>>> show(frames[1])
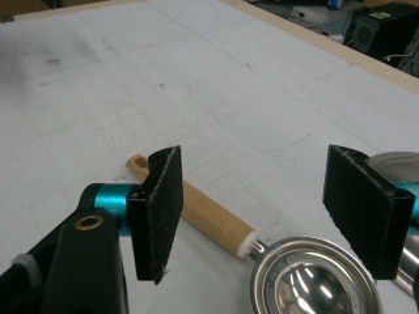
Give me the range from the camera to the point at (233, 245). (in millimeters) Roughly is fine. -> approx. 176 mm
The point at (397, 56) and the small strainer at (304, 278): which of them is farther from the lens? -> the point at (397, 56)
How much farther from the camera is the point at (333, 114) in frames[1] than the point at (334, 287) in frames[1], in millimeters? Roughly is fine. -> approx. 132 mm
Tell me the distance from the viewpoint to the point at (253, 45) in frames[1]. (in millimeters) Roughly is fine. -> approx. 421 mm
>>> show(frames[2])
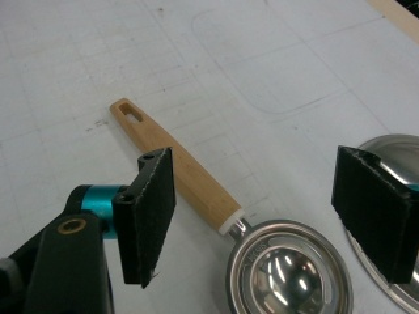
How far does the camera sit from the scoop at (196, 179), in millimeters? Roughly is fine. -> approx. 176 mm
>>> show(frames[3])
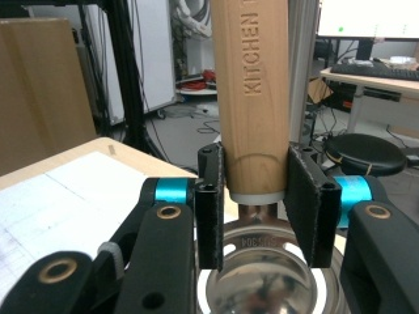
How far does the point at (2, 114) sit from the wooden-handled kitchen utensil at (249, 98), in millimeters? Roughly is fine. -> approx. 1832 mm
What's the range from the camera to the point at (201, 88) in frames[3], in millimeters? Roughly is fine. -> approx. 3034 mm
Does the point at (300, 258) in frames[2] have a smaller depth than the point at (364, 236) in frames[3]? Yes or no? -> no
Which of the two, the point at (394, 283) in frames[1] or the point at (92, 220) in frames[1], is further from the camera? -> the point at (394, 283) in frames[1]
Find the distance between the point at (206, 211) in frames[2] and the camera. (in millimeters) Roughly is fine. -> approx. 169 mm
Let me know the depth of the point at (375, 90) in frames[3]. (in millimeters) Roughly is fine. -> approx. 1737 mm
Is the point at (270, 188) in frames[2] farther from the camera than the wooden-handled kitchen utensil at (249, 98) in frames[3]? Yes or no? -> yes
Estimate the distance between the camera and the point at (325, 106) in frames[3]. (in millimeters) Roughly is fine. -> approx. 2767 mm
